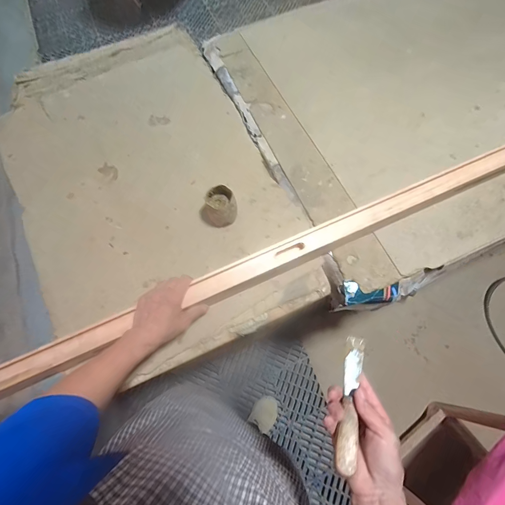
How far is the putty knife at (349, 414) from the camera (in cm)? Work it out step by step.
Edges: (353, 337), (344, 477)
True span across the view ~ 18.2 cm
Span in pixels = sqrt((353 - 344)**2 + (477 - 337)**2) = 140 px
Focal length ~ 280 px
Distance from the camera = focal length * true span / span in pixels = 280 * 18.2 / 140 = 36.4 cm
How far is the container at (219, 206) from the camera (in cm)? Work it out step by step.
Edges: (219, 184), (218, 227)
True span across the view ~ 9.0 cm
Span in pixels = sqrt((219 - 218)**2 + (227 - 184)**2) = 43 px
Distance from the camera = focal length * true span / span in pixels = 280 * 9.0 / 43 = 58.6 cm
